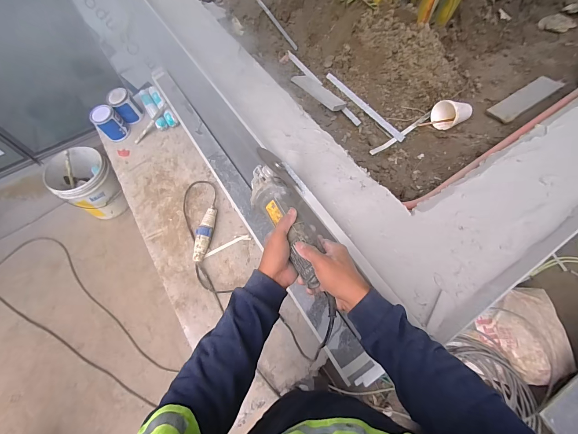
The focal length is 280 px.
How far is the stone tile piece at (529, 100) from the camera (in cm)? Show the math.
Opposite edges: (496, 119), (558, 81)
True size ≈ 21.6 cm
Apparent size = √((558 - 496)² + (119 - 81)²) = 73 px
Depth = focal length × true size / apparent size = 280 × 21.6 / 73 = 82.8 cm
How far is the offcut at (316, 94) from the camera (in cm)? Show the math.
Opposite edges: (295, 76), (341, 109)
True size ≈ 18.3 cm
Apparent size = √((341 - 295)² + (109 - 76)²) = 57 px
Depth = focal length × true size / apparent size = 280 × 18.3 / 57 = 89.9 cm
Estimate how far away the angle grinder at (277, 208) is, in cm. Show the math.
Opposite edges: (257, 152), (319, 283)
True size ≈ 26.9 cm
Apparent size = √((319 - 257)² + (283 - 152)²) = 145 px
Depth = focal length × true size / apparent size = 280 × 26.9 / 145 = 51.9 cm
